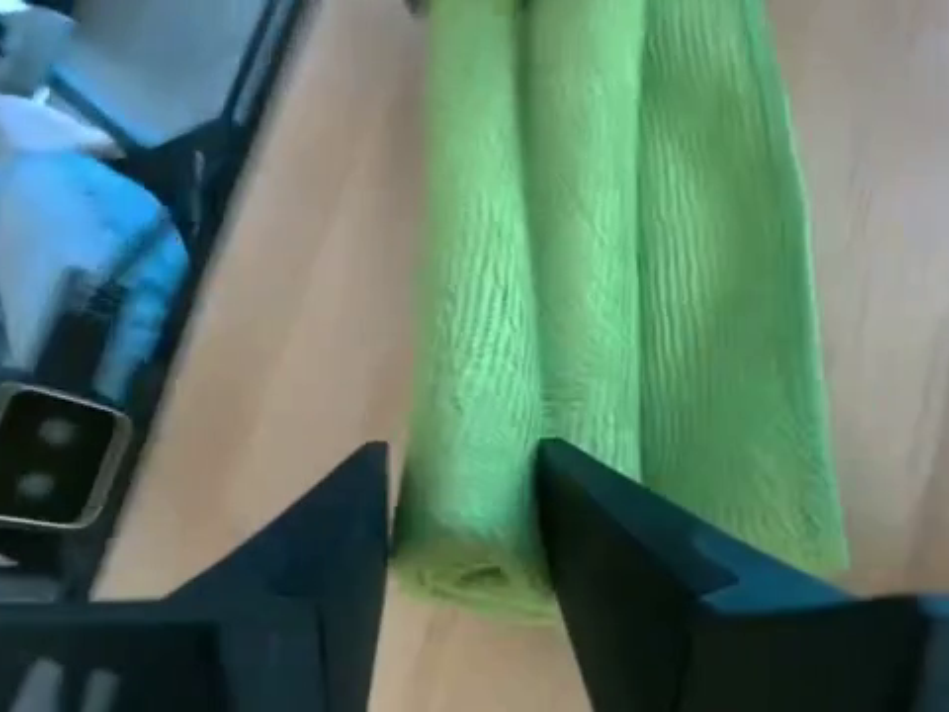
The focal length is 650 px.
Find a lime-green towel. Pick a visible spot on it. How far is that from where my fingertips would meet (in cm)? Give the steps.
Where the fingertips would meet: at (468, 468), depth: about 10.9 cm
Lime-green towel: at (619, 337), depth: about 11.1 cm
Forward = object depth - fingertip depth = 11.1 - 10.9 = 0.2 cm
Right of the fingertips: about 2.6 cm
Down from the fingertips: about -2.2 cm
Total distance = sqrt(forward^2 + right^2 + down^2) = sqrt(0.2^2 + 2.6^2 + (-2.2)^2) = 3.4 cm
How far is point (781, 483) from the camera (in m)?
0.104
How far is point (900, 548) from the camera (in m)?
0.096
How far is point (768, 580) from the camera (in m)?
0.062
